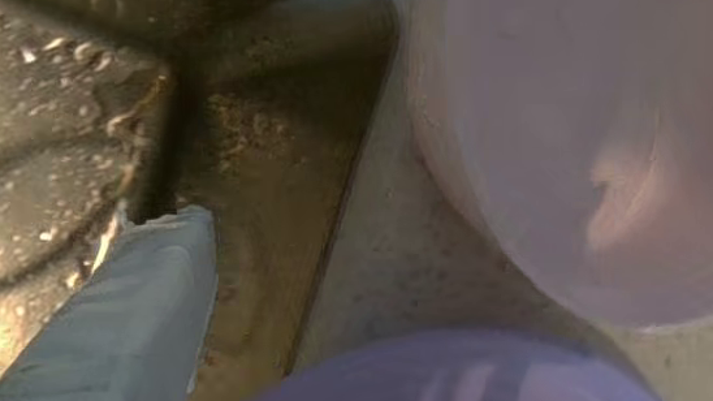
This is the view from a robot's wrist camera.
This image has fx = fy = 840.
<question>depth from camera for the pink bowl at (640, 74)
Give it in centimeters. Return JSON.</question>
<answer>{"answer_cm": 23.2}</answer>
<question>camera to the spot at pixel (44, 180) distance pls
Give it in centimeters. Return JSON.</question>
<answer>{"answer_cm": 40.3}</answer>
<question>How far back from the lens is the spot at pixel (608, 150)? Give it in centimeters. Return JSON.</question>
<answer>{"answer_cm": 23.4}</answer>
